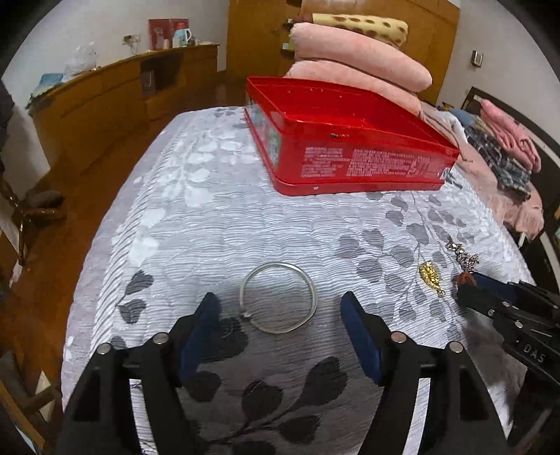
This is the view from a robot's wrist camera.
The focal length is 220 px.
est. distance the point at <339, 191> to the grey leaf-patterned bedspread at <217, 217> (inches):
4.5
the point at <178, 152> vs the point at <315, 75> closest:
point at <178, 152>
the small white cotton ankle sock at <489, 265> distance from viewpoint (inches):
not visible
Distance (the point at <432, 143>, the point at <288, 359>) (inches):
9.3
